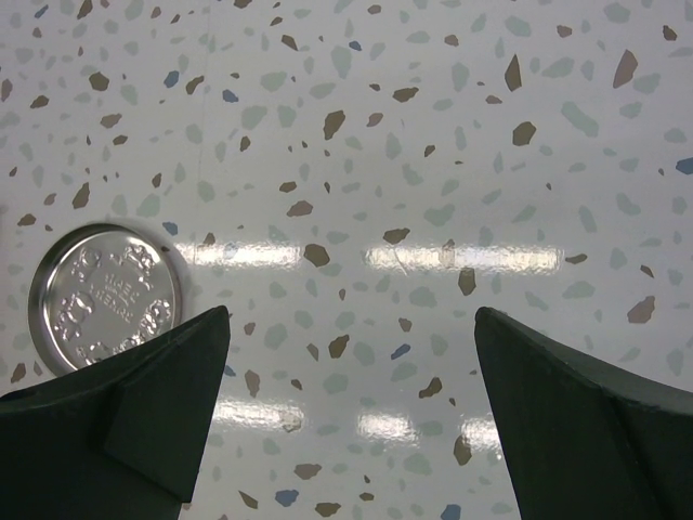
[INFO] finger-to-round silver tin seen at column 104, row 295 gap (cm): 29.2
